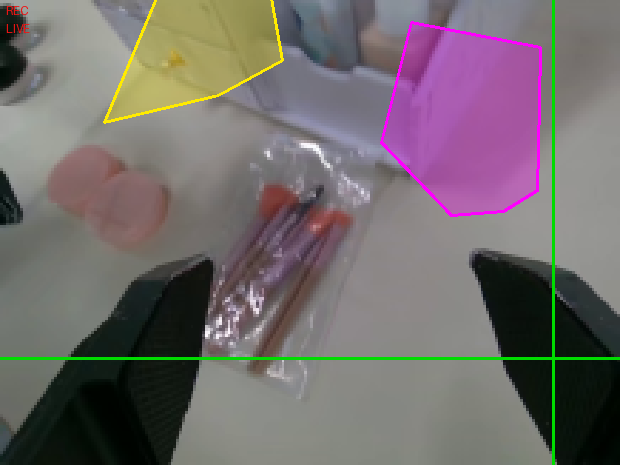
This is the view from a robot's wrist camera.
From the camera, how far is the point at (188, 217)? 0.256m.
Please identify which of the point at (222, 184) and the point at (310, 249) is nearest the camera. The point at (310, 249).
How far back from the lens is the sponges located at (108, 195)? 0.272m.
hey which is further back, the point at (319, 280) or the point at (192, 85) The point at (192, 85).
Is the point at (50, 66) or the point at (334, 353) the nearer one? The point at (334, 353).
